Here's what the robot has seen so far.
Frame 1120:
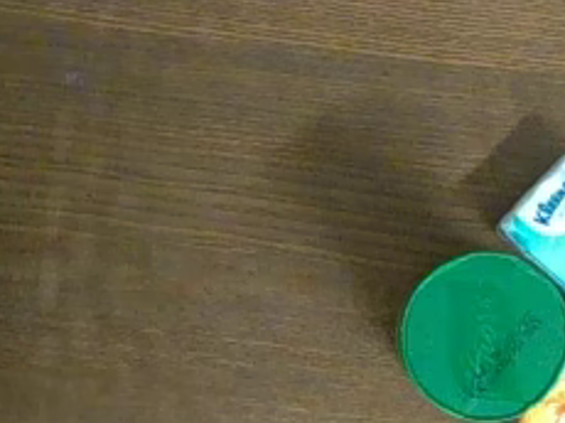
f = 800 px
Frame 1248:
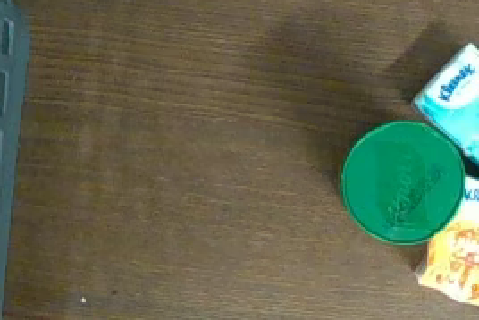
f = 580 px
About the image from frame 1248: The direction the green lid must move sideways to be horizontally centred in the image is left.
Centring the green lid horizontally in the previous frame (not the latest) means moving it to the left.
